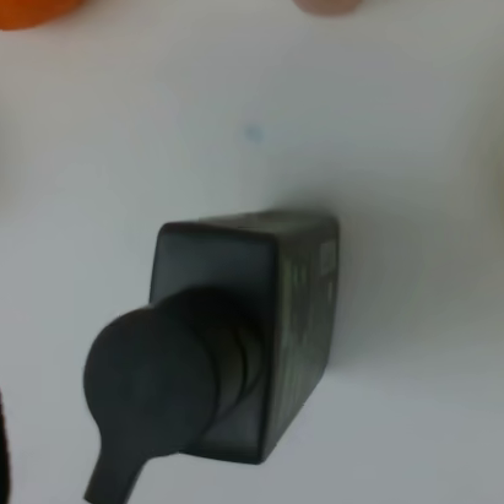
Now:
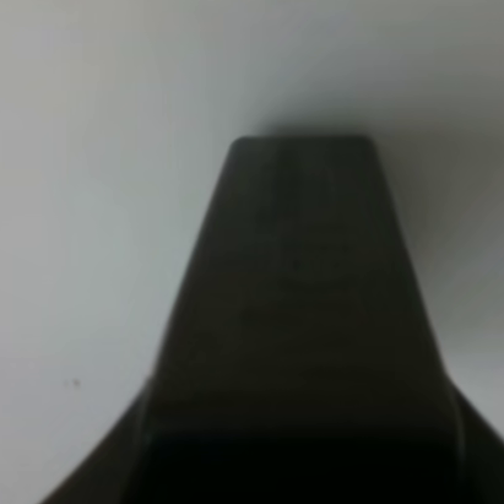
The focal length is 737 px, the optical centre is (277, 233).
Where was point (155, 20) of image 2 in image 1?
[177, 167]
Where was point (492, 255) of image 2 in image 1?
[364, 303]
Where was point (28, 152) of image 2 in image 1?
[94, 243]
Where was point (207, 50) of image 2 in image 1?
[205, 183]
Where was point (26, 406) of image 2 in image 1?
[61, 427]
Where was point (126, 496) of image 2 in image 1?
on the gripper
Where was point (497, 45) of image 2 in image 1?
[358, 181]
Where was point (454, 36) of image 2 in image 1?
[336, 176]
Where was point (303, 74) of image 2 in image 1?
[257, 196]
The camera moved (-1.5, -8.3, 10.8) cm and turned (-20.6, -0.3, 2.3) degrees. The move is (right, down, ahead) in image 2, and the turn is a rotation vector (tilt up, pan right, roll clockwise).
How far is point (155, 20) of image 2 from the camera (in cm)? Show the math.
Same point in image 1: (177, 167)
Lens distortion: small
Corrected for the turn = (177, 167) rotated by (20.6, 0.3, -2.3) degrees = (162, -117)
Parallax in y = -117 - 20 = -137 px
Pixels from centre = -117 - 233 = -350 px
Depth = (focal length · move down - pixels from centre · move ahead) / parallax = (737 · (-8.3) - (-350) · 10.8) / (-137) = (-6117.1 - (-3780)) / (-137) = -2337.1 / (-137) = 17.1 cm
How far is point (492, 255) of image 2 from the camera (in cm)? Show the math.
Same point in image 1: (364, 303)
Lens distortion: small
Corrected for the turn = (364, 303) rotated by (20.6, 0.3, -2.3) degrees = (368, 29)
Parallax in y = 29 - 255 = -226 px
Pixels from centre = 29 - 233 = -204 px
Depth = (focal length · move down - pixels from centre · move ahead) / parallax = (737 · (-8.3) - (-204) · 10.8) / (-226) = (-6117.1 - (-2203.2)) / (-226) = -3913.9 / (-226) = 17.3 cm
